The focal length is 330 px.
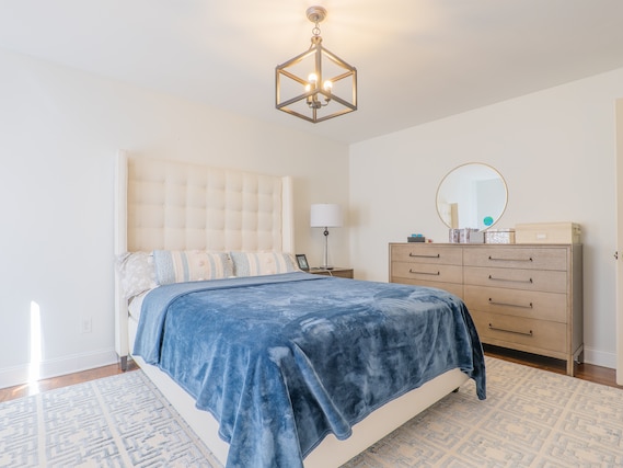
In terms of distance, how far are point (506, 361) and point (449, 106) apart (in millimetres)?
2502

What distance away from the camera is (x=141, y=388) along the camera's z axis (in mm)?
2302

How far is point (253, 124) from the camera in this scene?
3.75 meters

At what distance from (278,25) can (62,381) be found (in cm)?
295

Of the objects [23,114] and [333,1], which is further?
[23,114]

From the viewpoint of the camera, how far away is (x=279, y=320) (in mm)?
1421

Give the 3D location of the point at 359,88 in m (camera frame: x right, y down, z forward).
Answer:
(0.44, -1.33, 3.01)

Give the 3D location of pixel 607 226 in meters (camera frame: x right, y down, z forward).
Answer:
(2.46, -0.06, 2.74)

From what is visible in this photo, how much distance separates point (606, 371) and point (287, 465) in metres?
2.90

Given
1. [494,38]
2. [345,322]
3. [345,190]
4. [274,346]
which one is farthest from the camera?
[345,190]

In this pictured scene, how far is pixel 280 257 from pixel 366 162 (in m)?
2.08

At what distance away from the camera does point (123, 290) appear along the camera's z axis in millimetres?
2634

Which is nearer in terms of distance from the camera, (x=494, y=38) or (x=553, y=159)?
(x=494, y=38)

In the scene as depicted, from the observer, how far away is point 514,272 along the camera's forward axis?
2.80 meters

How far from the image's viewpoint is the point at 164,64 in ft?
8.47

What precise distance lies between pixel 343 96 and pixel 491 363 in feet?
8.97

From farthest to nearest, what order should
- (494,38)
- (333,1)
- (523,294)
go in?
(523,294) → (494,38) → (333,1)

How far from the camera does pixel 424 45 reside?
2.34 m

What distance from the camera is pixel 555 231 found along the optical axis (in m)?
2.68

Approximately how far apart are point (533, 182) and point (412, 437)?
261cm

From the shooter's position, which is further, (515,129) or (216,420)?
(515,129)

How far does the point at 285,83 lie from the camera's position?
2910 millimetres

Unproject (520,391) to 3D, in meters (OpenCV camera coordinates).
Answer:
(1.42, 1.07, 2.23)
